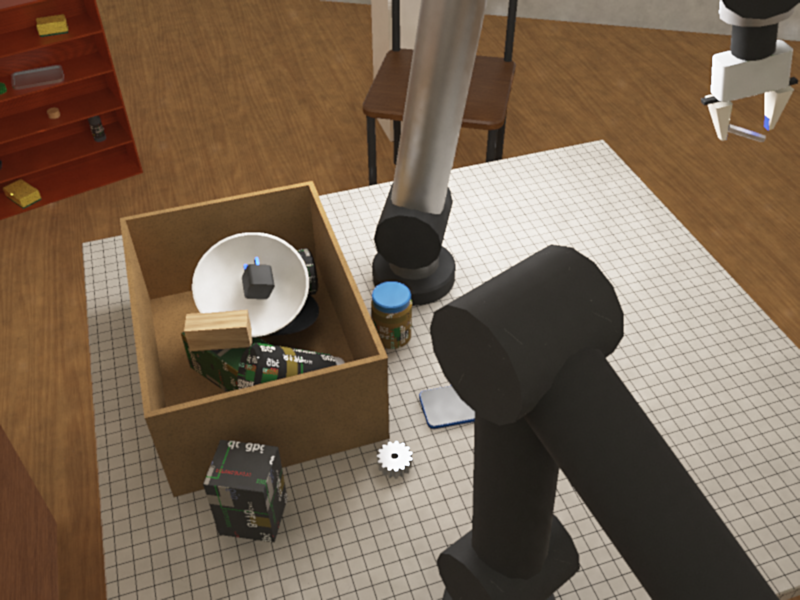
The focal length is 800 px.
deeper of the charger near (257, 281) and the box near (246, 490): charger
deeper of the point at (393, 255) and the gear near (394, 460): point at (393, 255)
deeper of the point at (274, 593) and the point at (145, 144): point at (145, 144)
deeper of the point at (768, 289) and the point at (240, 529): point at (768, 289)
